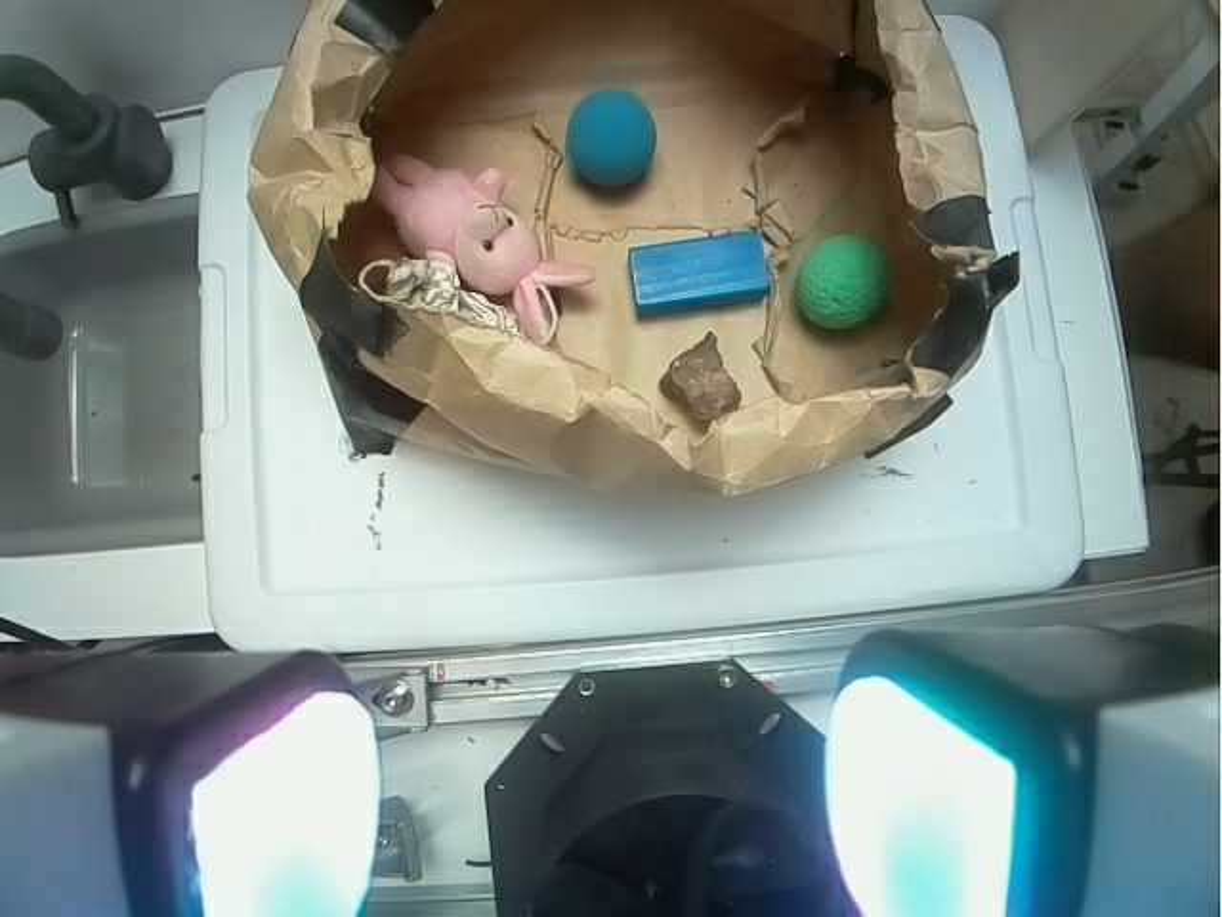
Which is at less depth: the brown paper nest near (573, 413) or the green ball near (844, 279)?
When the brown paper nest near (573, 413) and the green ball near (844, 279) are compared by distance to the camera, the closer is the brown paper nest.
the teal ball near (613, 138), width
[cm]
The physical width of the teal ball near (613, 138) comes out to 4.1 cm.
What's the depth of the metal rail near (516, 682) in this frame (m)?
Relative to the camera, the metal rail near (516, 682) sits at a depth of 0.285 m.
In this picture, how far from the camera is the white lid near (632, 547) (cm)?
The depth of the white lid near (632, 547) is 28.9 cm.
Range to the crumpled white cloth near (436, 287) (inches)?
From where the picture was taken, the crumpled white cloth near (436, 287) is about 10.1 in away.
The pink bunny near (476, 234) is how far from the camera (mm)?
Along the camera's viewing axis, the pink bunny near (476, 234) is 261 mm out.
